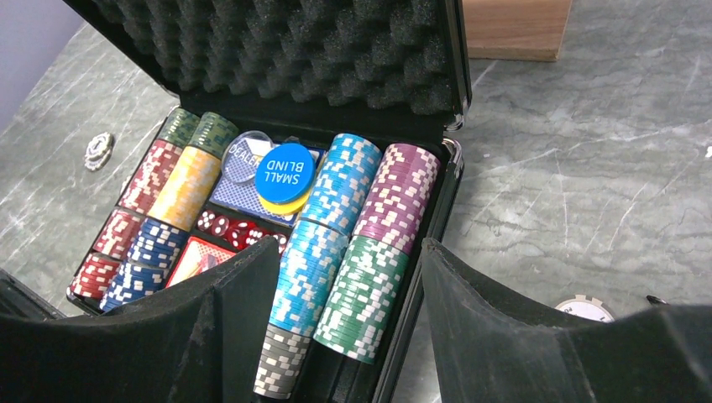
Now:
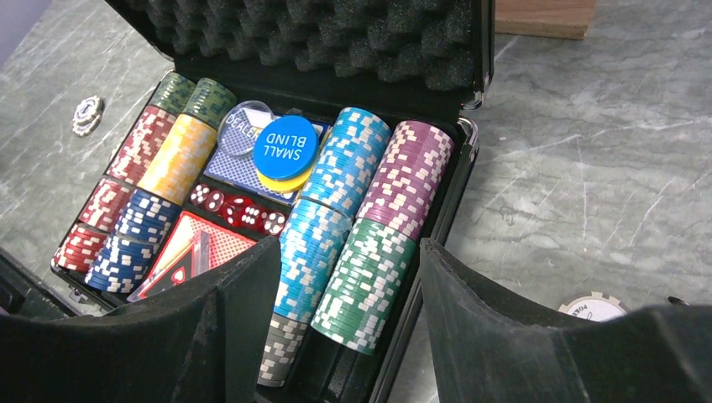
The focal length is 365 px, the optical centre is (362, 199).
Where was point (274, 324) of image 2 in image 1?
[278, 338]
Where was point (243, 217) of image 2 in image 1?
[247, 240]
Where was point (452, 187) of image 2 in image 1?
[440, 202]
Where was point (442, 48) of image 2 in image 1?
[422, 77]
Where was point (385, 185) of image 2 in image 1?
[378, 204]
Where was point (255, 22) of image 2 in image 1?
[253, 60]
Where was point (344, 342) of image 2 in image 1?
[345, 351]
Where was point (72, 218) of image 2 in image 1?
[86, 249]
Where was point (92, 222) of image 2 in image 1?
[106, 251]
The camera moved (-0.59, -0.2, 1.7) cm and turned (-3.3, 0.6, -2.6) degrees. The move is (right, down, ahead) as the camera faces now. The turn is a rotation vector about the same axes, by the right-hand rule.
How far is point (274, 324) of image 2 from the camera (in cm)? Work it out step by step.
Match in image 1: (278, 338)
Lens distortion: small
Without the rotation = (278, 338) rotated by (3.3, -0.6, 2.6) degrees = (270, 311)
Disparity in y = 311 - 324 = -13 px
Pixels from centre = 311 - 199 = 112 px
Depth = (focal length * move down - pixels from centre * move ahead) / disparity = (365 * (-0.2) - 112 * 1.7) / (-13) = (-73 - 190.4) / (-13) = -263.4 / (-13) = 20.3 cm
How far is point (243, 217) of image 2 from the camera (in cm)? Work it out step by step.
Match in image 1: (247, 240)
Lens distortion: small
Without the rotation = (247, 240) rotated by (3.3, -0.6, 2.6) degrees = (242, 214)
Disparity in y = 214 - 217 = -3 px, too small to triangulate
Depth ~ 26.3 cm
